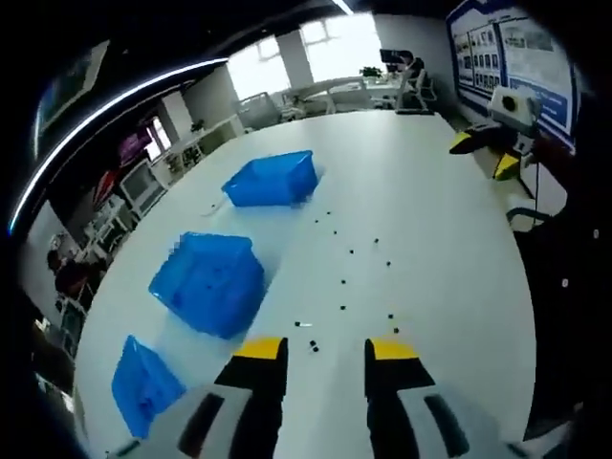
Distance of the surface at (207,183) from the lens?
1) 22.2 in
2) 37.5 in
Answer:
1
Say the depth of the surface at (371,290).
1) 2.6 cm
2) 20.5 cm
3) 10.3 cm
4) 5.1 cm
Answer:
2
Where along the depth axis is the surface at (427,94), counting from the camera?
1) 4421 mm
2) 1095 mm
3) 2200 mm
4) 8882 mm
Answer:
3
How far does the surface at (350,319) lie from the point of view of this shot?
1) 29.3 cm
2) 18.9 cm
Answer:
2
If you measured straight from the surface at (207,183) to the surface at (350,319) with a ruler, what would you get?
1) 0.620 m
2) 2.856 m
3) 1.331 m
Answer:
1
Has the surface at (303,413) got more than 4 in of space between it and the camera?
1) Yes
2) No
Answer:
1
